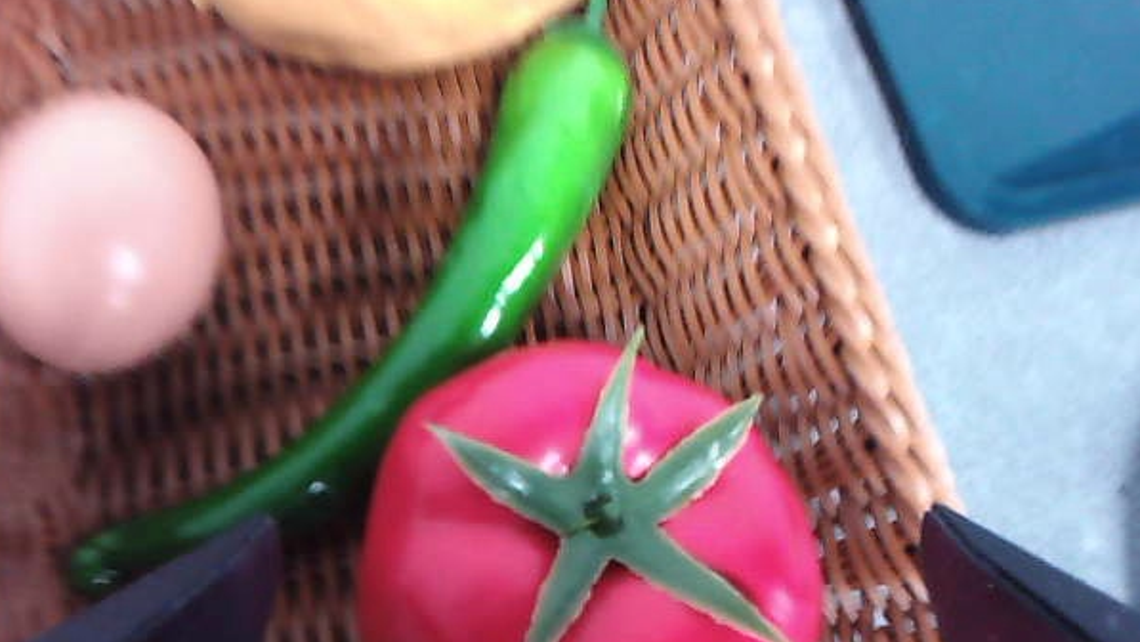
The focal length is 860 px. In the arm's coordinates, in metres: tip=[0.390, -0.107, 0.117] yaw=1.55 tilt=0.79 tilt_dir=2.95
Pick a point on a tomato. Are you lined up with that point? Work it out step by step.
Tomato: pixel (592, 564)
Going straight down, the gripper lands at: (601, 545)
Gap right in the image ≈ -0.001 m
Gap up in the image ≈ -0.003 m
Image right, in the arm's axes = (cos(yaw), sin(yaw)) = (cos(1.55), sin(1.55)) = (0.021, 1.000)
Image up, in the arm's axes = (-sin(yaw), cos(yaw)) = (-1.000, 0.021)
Move = gap right × image right + gap up × image up = -0.001 × (0.021, 1.000) + (-0.003) × (-1.000, 0.021) = (0.003, -0.001) m
New position = tip + move = (0.390, -0.107) + (0.003, -0.001) = (0.393, -0.108) m
Distance to move = √(0.003² + (-0.001)²) = 0.003 m
Lined up (within 0.02 m)? 0.003 < 0.02, so yes
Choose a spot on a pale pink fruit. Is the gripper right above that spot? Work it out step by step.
Pale pink fruit: pixel (96, 232)
Going straight down, the gripper lands at: (601, 545)
Gap right in the image ≈ -0.092 m
Gap up in the image ≈ 0.061 m
Image right, in the arm's axes = (cos(yaw), sin(yaw)) = (cos(1.55), sin(1.55)) = (0.021, 1.000)
Image up, in the arm's axes = (-sin(yaw), cos(yaw)) = (-1.000, 0.021)
Move = gap right × image right + gap up × image up = -0.092 × (0.021, 1.000) + 0.061 × (-1.000, 0.021) = (-0.063, -0.091) m
New position = tip + move = (0.390, -0.107) + (-0.063, -0.091) = (0.327, -0.198) m
Distance to move = √((-0.063)² + (-0.091)²) = 0.111 m
Lined up (within 0.02 m)? 0.111 ≥ 0.02, so no
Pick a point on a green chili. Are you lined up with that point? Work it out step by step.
Green chili: pixel (495, 247)
Going straight down, the gripper lands at: (601, 545)
Gap right in the image ≈ -0.017 m
Gap up in the image ≈ 0.070 m
Image right, in the arm's axes = (cos(yaw), sin(yaw)) = (cos(1.55), sin(1.55)) = (0.021, 1.000)
Image up, in the arm's axes = (-sin(yaw), cos(yaw)) = (-1.000, 0.021)
Move = gap right × image right + gap up × image up = -0.017 × (0.021, 1.000) + 0.070 × (-1.000, 0.021) = (-0.070, -0.016) m
New position = tip + move = (0.390, -0.107) + (-0.070, -0.016) = (0.320, -0.123) m
Distance to move = √((-0.070)² + (-0.016)²) = 0.072 m
Lined up (within 0.02 m)? 0.072 ≥ 0.02, so no
